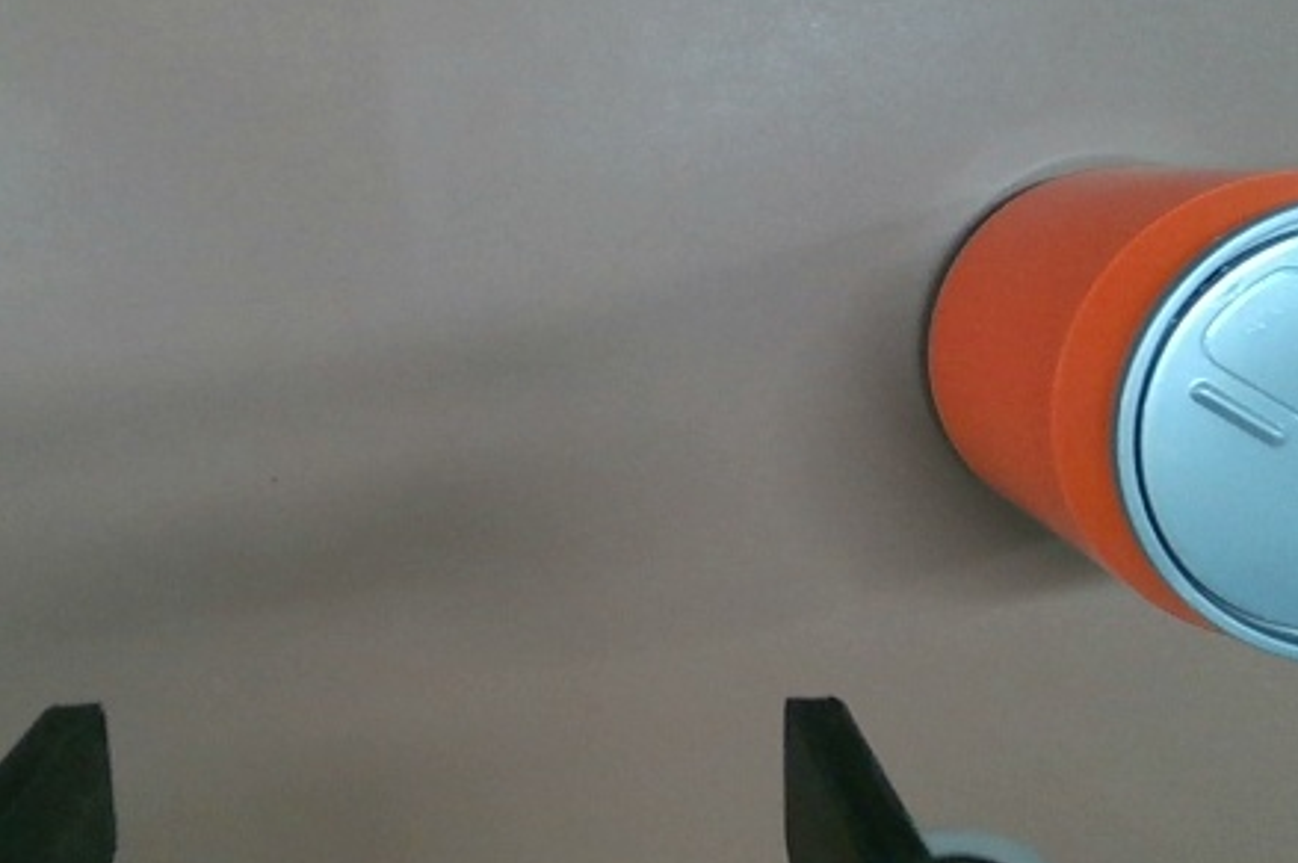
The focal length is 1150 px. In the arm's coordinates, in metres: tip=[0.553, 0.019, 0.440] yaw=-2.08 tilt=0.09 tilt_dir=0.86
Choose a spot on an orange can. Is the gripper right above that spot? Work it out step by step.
Orange can: pixel (1198, 367)
Going straight down, the gripper lands at: (572, 329)
Gap right in the image ~ 0.225 m
Gap up in the image ~ 0.010 m (measured parallel to the ground, though from here the point appears below the landing spot)
Image right, in the arm's axes = (cos(yaw), sin(yaw)) = (cos(-2.08), sin(-2.08)) = (-0.487, -0.873)
Image up, in the arm's axes = (-sin(yaw), cos(yaw)) = (0.873, -0.487)
Move = gap right * image right + gap up * image up = 0.225 * (-0.487, -0.873) + 0.010 * (0.873, -0.487) = (-0.101, -0.201) m
Goal = tip + move = (0.553, 0.019) + (-0.101, -0.201) = (0.452, -0.182) m
Distance to move = sqrt((-0.101)**2 + (-0.201)**2) = 0.225 m
Lined up (within 0.02 m)? 0.225 >= 0.02, so no
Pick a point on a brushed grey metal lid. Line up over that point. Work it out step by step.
Brushed grey metal lid: pixel (1290, 430)
Going straight down, the gripper lands at: (572, 329)
Gap right in the image ~ 0.257 m
Gap up in the image ~ -0.012 m
Image right, in the arm's axes = (cos(yaw), sin(yaw)) = (cos(-2.08), sin(-2.08)) = (-0.487, -0.873)
Image up, in the arm's axes = (-sin(yaw), cos(yaw)) = (0.873, -0.487)
Move = gap right * image right + gap up * image up = 0.257 * (-0.487, -0.873) + (-0.012) * (0.873, -0.487) = (-0.136, -0.219) m
Goal = tip + move = (0.553, 0.019) + (-0.136, -0.219) = (0.417, -0.200) m
Distance to move = sqrt((-0.136)**2 + (-0.219)**2) = 0.258 m
Lined up before moving (within 0.02 m)? 0.258 >= 0.02, so no
